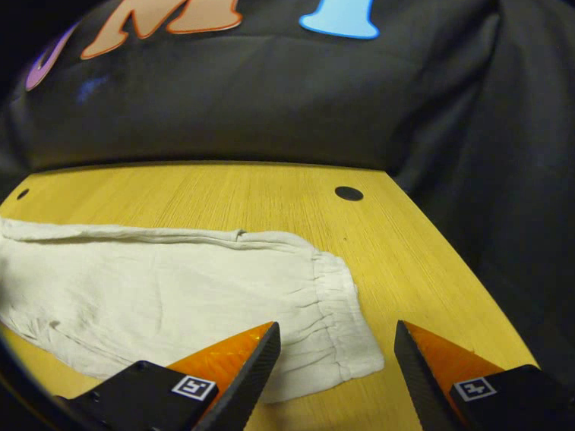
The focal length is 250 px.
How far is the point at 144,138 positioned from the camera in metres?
0.478

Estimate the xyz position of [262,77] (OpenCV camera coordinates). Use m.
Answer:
(-0.062, -0.292, 0.391)

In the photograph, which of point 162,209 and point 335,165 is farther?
point 335,165

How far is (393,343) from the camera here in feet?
0.543

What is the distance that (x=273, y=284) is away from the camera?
219 millimetres

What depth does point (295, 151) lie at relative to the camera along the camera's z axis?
51.8 cm

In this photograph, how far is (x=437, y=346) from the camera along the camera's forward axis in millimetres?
89

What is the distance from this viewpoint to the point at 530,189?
0.393 meters

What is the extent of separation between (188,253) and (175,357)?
134 millimetres

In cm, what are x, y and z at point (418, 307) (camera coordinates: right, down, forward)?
(13.0, 10.8, 20.5)

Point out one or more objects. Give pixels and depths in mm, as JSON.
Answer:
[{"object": "trousers", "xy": [170, 297], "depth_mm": 201}, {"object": "table", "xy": [307, 206], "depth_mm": 383}]

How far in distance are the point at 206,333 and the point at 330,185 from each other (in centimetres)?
36.6

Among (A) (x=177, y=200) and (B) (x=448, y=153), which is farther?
(B) (x=448, y=153)

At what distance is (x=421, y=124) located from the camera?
49.3cm

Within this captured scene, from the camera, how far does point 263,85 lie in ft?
1.325

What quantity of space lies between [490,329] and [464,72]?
64.8 cm

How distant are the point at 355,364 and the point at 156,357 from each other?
0.512 feet

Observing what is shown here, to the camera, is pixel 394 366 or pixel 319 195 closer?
pixel 394 366
